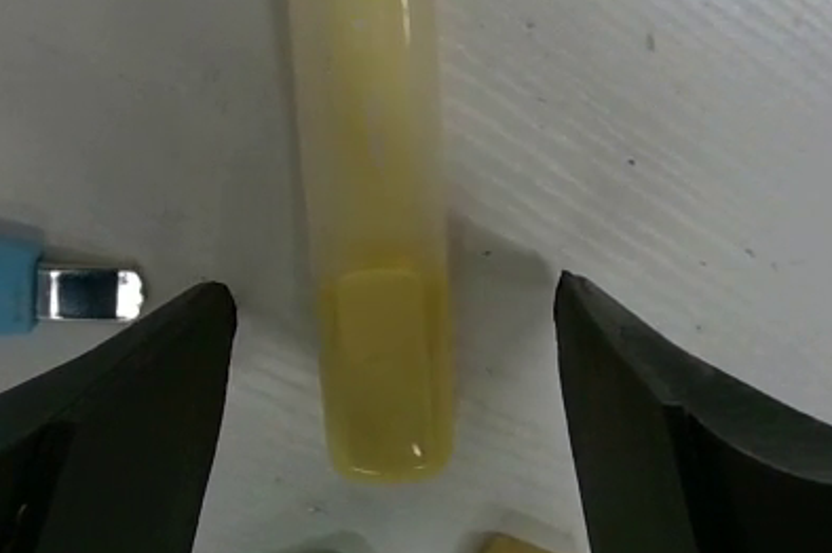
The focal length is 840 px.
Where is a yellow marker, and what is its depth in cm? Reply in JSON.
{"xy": [366, 144], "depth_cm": 14.4}
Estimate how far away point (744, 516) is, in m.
0.061
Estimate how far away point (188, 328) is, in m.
0.119
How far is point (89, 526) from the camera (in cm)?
8.5
